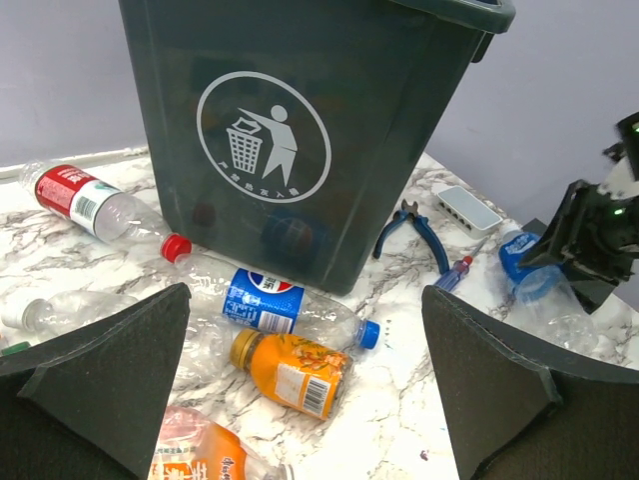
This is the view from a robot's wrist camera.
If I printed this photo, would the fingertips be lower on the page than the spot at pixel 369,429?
no
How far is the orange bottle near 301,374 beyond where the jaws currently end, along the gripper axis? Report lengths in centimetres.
approx. 5.5cm
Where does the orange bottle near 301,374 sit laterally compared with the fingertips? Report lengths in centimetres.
left 1.3cm
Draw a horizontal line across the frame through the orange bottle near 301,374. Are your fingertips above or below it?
above
